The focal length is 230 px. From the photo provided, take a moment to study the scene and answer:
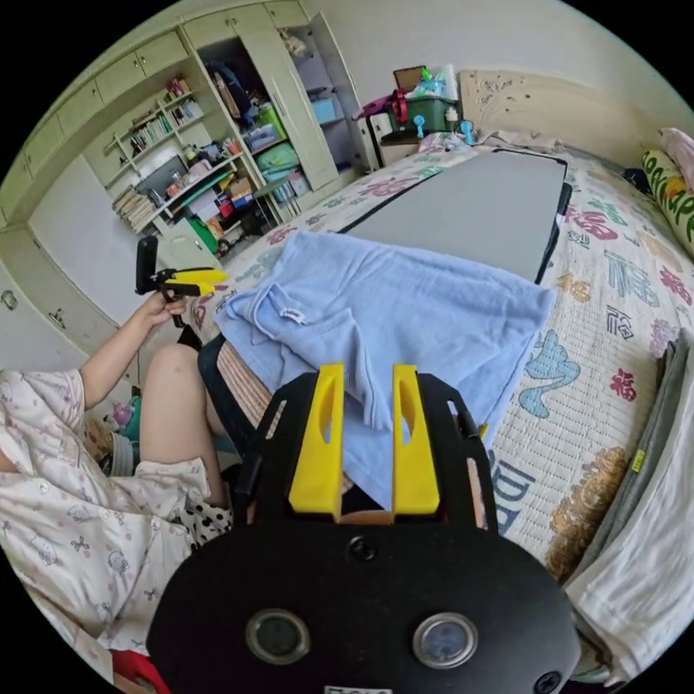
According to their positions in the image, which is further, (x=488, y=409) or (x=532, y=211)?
(x=532, y=211)

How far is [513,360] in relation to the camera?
400 millimetres

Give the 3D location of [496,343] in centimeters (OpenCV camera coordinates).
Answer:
(31.5, -1.5, 42.8)

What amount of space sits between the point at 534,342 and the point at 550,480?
0.30 m

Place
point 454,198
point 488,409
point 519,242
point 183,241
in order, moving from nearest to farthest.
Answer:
point 488,409, point 519,242, point 454,198, point 183,241

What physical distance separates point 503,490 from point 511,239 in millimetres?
733

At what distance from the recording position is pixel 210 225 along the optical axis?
133.30 inches

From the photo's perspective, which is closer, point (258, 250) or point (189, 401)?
point (189, 401)

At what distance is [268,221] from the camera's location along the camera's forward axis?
3610 millimetres

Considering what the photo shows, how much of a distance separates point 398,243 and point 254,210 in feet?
12.08

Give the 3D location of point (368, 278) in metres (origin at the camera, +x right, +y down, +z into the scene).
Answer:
(0.062, -0.202, 0.669)

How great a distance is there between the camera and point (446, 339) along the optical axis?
18.68 inches

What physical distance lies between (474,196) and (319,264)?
0.80 metres

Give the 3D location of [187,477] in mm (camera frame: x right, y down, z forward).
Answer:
(-569, 429, 614)

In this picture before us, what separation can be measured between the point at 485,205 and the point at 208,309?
4.403 feet

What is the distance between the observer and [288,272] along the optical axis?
89.7 cm

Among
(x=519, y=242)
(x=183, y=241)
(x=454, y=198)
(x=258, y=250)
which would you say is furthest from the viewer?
(x=183, y=241)

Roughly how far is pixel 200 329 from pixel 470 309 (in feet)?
3.69

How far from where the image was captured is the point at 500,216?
2.324ft

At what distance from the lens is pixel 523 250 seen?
0.56 metres

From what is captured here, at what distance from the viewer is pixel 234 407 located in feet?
1.95

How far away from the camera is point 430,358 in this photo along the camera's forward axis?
46.0 cm

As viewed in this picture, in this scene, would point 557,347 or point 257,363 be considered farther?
point 257,363
